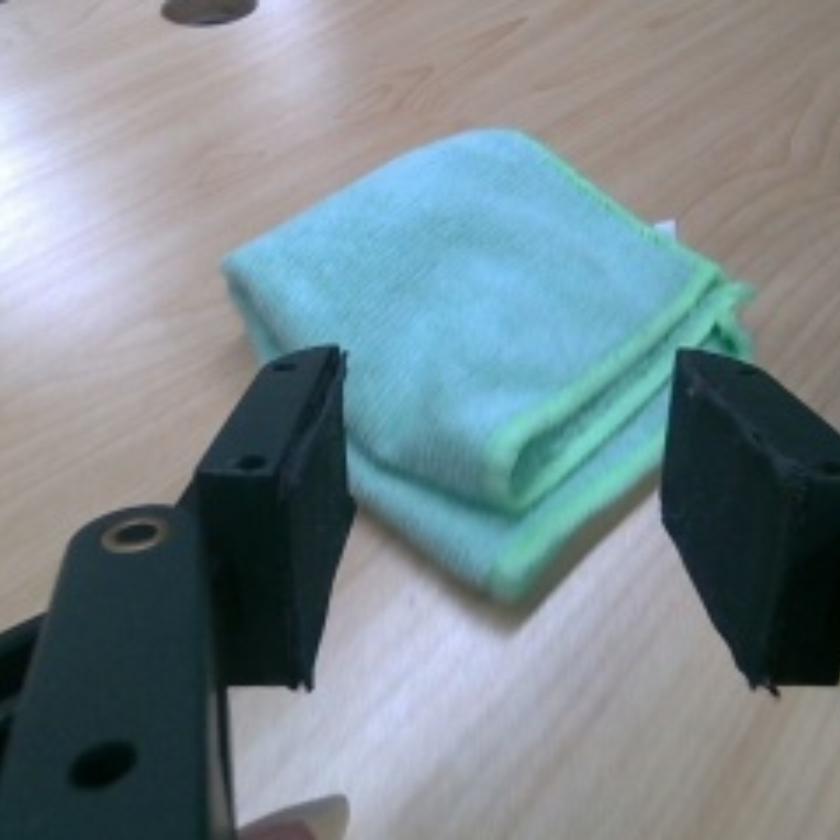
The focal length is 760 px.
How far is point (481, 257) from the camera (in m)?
0.22
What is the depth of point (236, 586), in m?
0.07
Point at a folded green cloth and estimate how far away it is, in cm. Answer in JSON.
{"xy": [502, 351], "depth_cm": 19.8}
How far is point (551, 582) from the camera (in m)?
0.19
